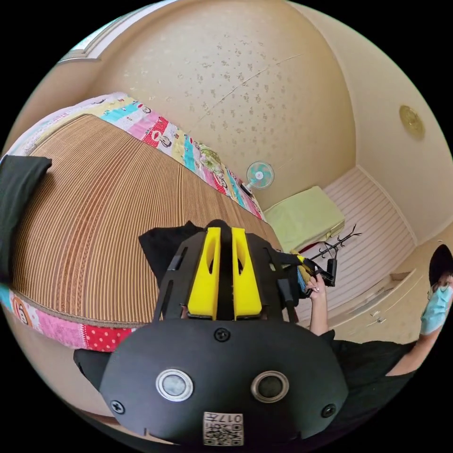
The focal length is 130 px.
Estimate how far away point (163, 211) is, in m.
0.60
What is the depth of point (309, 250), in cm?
303.8
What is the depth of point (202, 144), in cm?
167.2
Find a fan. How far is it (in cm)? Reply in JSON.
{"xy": [260, 175], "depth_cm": 205.3}
